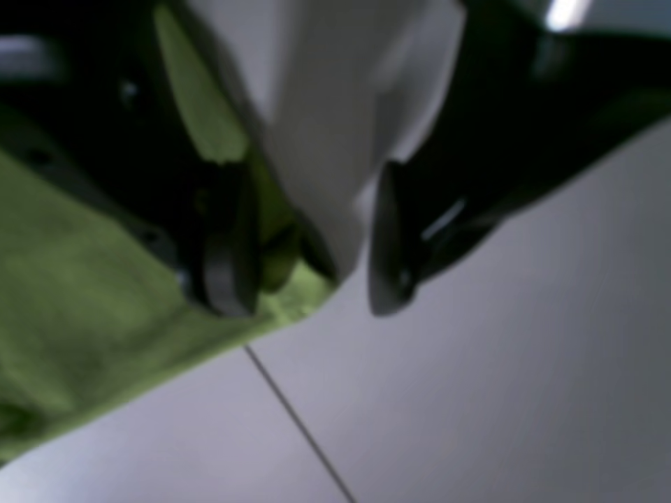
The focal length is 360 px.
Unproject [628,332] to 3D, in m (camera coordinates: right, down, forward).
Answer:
(0.103, 0.028, 0.141)

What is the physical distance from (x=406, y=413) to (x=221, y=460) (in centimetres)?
6.6

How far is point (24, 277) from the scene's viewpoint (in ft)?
0.36

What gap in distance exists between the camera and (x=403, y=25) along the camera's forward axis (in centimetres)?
12.0

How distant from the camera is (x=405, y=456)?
134 mm

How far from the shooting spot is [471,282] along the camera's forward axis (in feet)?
0.43

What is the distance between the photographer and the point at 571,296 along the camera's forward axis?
0.449 ft

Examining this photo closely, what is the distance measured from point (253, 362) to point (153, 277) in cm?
4.4

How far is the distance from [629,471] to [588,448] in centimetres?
2.2

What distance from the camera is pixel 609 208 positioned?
0.444 ft

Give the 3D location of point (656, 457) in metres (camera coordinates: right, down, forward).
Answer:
(0.121, 0.078, 0.148)

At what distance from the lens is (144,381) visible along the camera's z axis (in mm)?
117

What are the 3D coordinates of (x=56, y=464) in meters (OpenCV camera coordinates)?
(-0.092, 0.070, 0.117)

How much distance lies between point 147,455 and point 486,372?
0.392 ft

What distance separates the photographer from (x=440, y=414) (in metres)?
0.13

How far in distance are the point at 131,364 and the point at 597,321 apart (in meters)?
0.16

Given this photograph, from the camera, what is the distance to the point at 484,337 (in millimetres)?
134

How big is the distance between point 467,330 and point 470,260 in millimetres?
25
